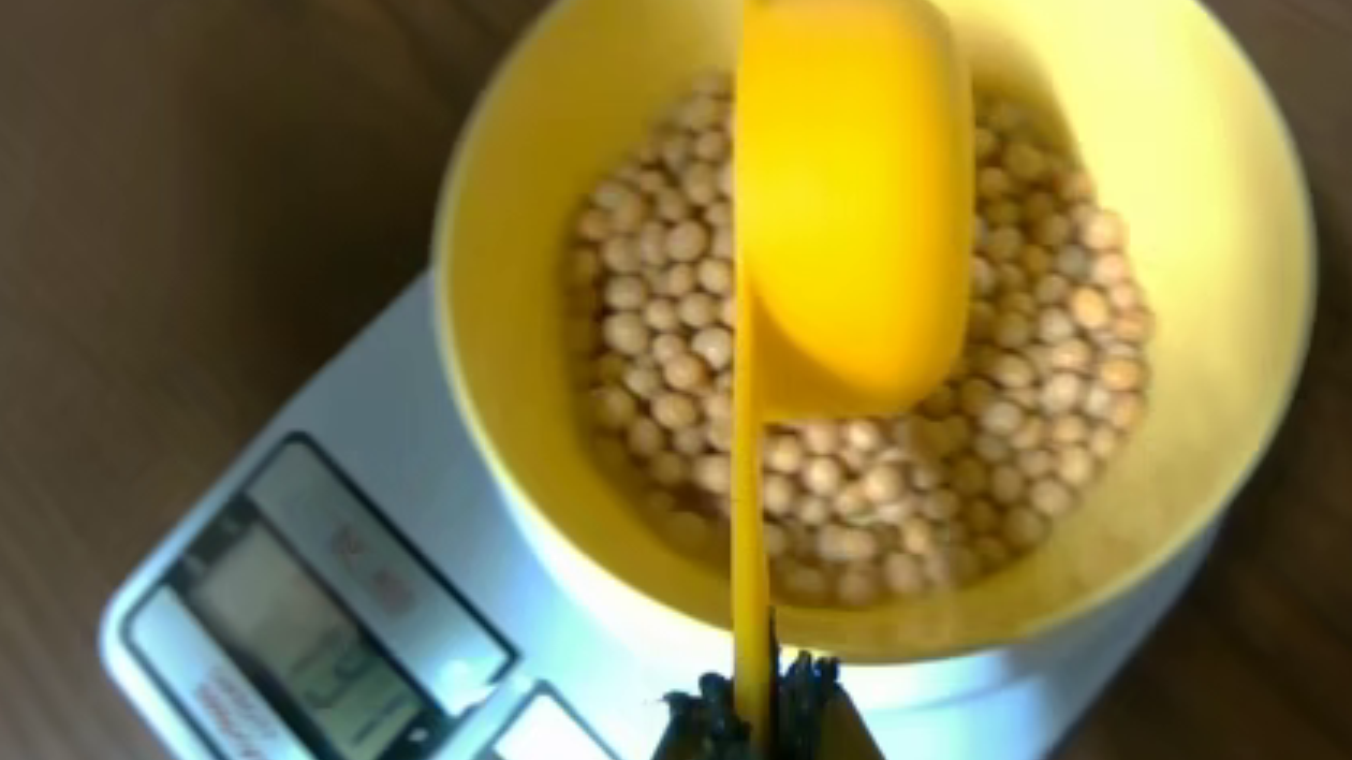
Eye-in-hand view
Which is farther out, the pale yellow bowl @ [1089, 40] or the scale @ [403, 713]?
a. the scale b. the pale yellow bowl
a
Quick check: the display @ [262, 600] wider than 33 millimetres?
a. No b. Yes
a
